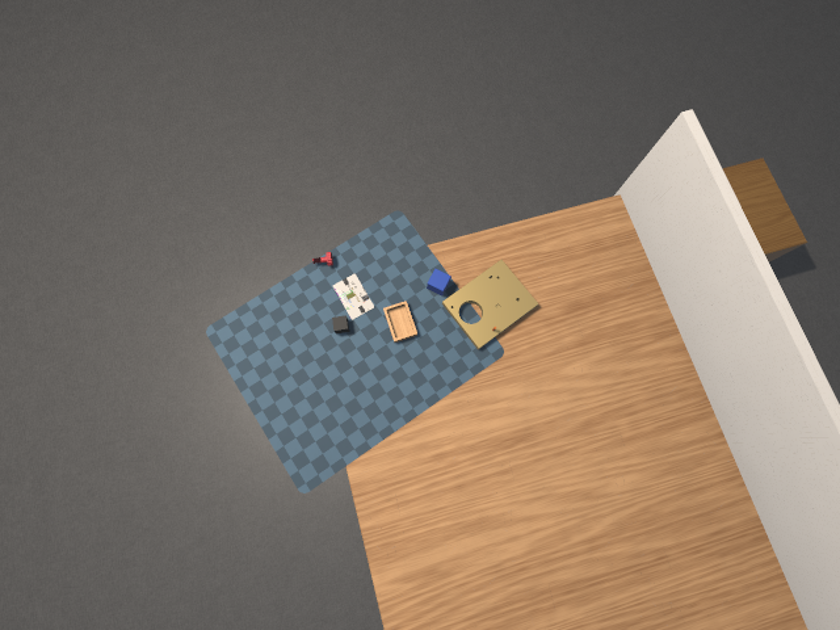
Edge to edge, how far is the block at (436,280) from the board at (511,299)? 1.2 cm.
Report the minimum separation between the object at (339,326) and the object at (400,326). 7.5 cm.
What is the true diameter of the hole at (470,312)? 4.9 cm.
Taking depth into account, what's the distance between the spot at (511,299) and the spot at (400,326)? 23.2 cm.
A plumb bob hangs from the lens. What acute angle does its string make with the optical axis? 15 degrees.
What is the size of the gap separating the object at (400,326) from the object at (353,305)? 2.1 cm.
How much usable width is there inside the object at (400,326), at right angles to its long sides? 4.0 cm.
